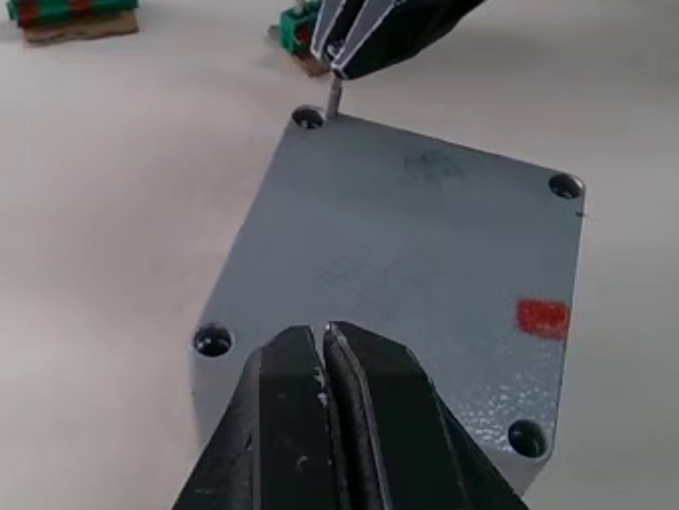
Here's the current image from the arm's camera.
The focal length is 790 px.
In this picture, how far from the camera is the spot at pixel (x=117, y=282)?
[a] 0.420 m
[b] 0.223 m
b
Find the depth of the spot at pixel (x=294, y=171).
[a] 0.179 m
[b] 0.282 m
a
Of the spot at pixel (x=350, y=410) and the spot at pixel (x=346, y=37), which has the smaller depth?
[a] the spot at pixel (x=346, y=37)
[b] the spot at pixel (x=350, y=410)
b
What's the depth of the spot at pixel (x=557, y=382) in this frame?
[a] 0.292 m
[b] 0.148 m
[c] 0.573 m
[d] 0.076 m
b
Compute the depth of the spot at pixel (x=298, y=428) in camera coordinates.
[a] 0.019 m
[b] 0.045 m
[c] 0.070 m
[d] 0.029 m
c
